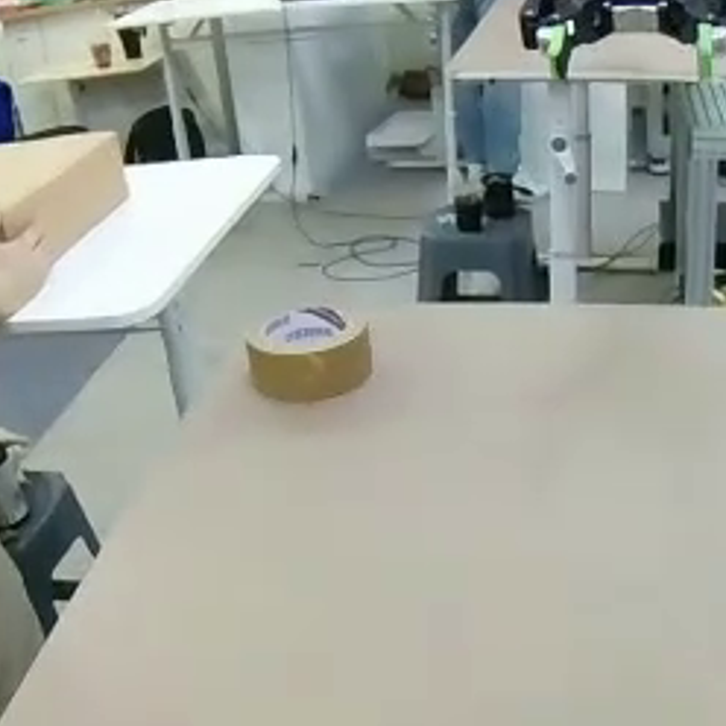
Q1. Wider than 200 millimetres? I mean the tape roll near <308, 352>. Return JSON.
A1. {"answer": false}

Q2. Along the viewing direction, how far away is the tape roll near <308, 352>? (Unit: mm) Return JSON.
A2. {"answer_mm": 906}

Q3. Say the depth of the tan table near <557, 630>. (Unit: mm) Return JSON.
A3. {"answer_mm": 660}

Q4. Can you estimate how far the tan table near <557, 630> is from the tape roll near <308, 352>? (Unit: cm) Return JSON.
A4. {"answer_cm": 36.9}

